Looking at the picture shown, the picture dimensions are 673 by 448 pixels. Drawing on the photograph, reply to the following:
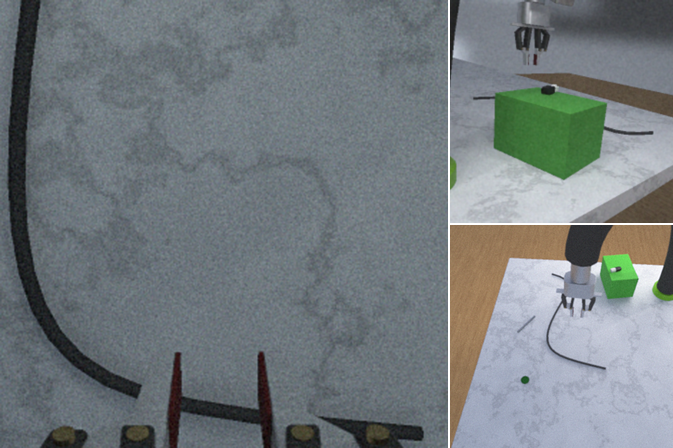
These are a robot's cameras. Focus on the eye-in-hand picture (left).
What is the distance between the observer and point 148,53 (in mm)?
217

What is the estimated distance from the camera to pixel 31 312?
0.25 metres

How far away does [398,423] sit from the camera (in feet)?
0.91

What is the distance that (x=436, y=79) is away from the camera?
0.22m

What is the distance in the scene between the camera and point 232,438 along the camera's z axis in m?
0.28

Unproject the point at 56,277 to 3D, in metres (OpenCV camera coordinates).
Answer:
(-0.075, 0.024, 0.248)

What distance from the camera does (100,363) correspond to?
263mm

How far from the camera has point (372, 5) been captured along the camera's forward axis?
0.21 metres

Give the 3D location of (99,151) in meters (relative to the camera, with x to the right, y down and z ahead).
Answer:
(-0.051, -0.030, 0.230)

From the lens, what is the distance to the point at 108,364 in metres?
0.26

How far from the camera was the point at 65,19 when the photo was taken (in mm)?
213
